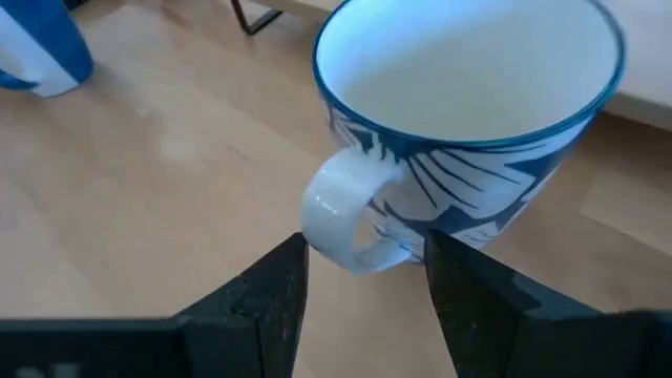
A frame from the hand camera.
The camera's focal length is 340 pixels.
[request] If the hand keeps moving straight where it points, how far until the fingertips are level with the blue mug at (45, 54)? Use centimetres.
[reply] Looks like 19.1cm.
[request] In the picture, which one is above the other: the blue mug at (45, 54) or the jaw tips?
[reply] The blue mug at (45, 54) appears above the jaw tips in the picture.
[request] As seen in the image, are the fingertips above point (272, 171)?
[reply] No.
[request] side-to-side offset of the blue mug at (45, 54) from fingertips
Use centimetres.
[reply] 24.0cm left to line up with the blue mug at (45, 54).
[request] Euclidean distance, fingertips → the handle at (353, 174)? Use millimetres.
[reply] Around 27mm to the handle at (353, 174).
